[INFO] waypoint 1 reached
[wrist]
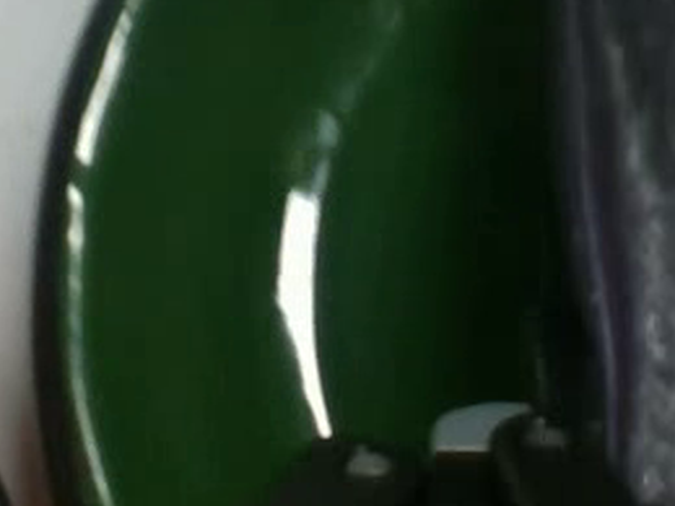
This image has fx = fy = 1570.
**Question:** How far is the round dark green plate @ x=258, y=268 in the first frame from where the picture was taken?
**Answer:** The depth is 23.5 centimetres.

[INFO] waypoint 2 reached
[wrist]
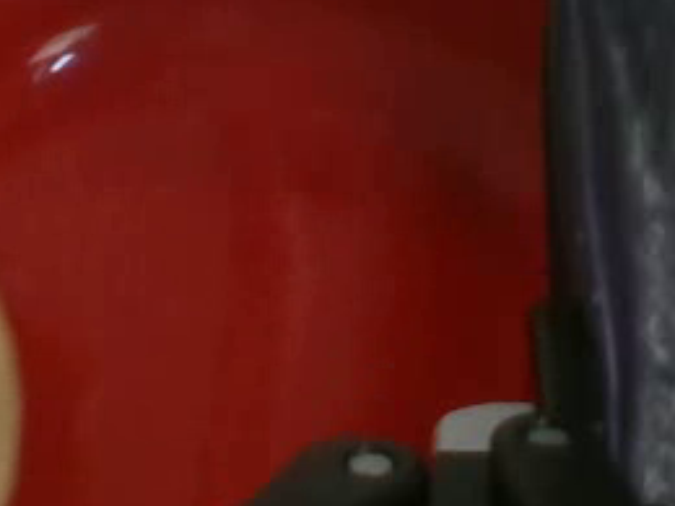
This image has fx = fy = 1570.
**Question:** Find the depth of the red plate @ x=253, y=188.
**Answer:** 30.7 centimetres, roughly.

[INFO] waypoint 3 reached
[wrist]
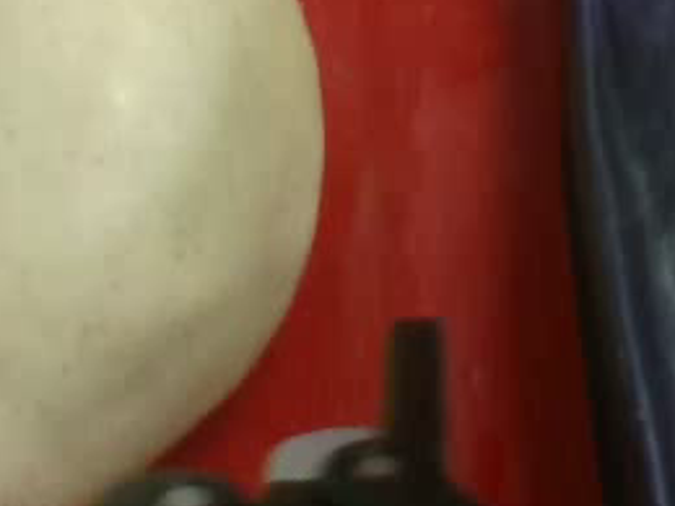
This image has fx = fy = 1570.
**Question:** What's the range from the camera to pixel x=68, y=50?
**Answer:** Roughly 19.5 centimetres from the viewpoint.

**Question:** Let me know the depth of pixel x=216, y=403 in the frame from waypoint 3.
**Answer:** The camera is 22.7 centimetres from pixel x=216, y=403 in the frame from waypoint 3.

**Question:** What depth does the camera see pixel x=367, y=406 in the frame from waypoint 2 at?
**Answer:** Estimated at 29.3 centimetres.

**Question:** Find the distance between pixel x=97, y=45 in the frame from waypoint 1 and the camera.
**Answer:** Close to 22.3 centimetres.

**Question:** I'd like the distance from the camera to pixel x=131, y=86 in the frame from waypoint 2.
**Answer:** I'd estimate 31.4 centimetres.

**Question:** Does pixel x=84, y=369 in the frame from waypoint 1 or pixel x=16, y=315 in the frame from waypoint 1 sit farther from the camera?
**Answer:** Pixel x=16, y=315 in the frame from waypoint 1 is the more distant one.

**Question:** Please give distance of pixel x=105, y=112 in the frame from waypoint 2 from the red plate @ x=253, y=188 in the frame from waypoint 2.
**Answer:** 3.4 centimetres or so.

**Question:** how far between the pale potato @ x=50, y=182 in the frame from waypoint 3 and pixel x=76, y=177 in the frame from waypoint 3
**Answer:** The distance is about 0.3 centimetres.

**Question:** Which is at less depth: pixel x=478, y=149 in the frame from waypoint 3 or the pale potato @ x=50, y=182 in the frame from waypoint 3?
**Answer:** The pale potato @ x=50, y=182 in the frame from waypoint 3 is closer to the camera.

